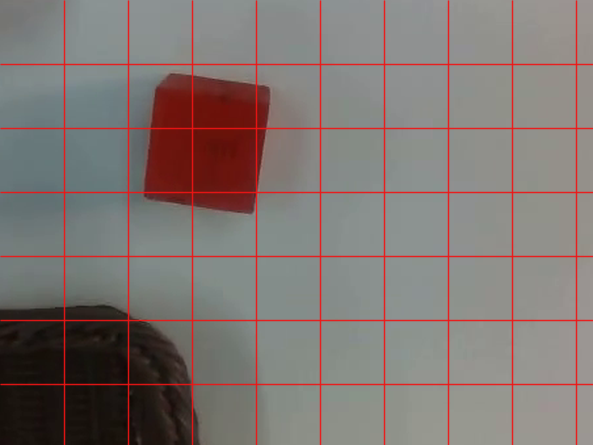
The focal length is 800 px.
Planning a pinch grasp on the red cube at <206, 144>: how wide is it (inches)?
approximately 1.9 in
